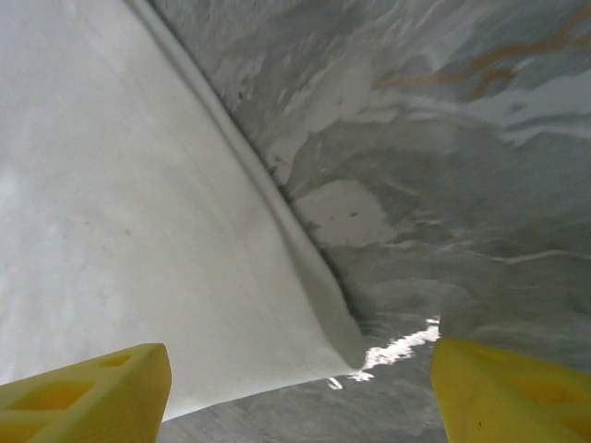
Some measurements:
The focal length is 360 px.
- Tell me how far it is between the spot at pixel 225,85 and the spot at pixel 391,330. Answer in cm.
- around 8.6 centimetres
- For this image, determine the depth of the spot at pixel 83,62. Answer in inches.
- around 4.9 inches
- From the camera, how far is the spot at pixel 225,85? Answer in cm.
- around 10.3 centimetres
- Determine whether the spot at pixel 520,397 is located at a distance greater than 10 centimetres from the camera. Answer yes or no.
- no
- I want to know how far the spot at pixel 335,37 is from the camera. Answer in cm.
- around 8.5 centimetres
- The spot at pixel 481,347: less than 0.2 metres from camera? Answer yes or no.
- yes
